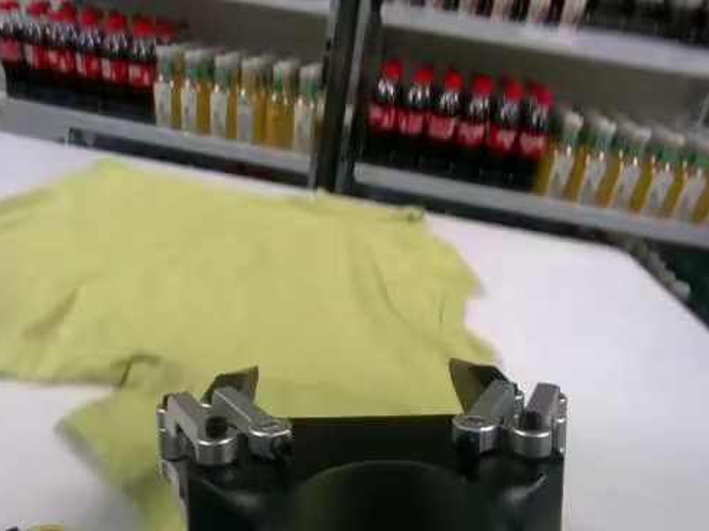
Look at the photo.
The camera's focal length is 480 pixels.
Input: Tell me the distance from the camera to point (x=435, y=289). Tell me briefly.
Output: 40.2 centimetres from the camera.
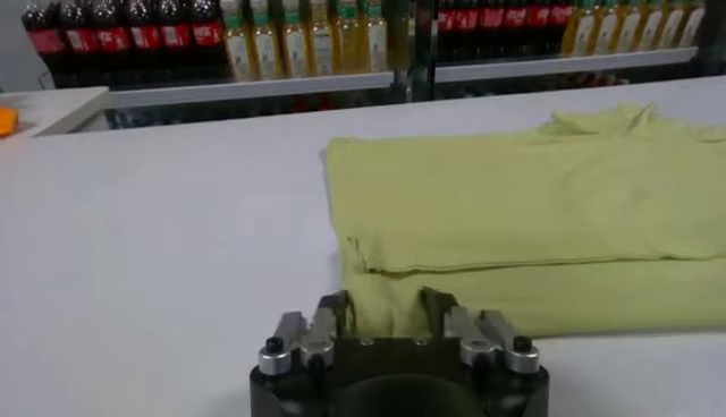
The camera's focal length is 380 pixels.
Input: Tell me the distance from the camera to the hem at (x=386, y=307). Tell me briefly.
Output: 25.1 centimetres from the camera.
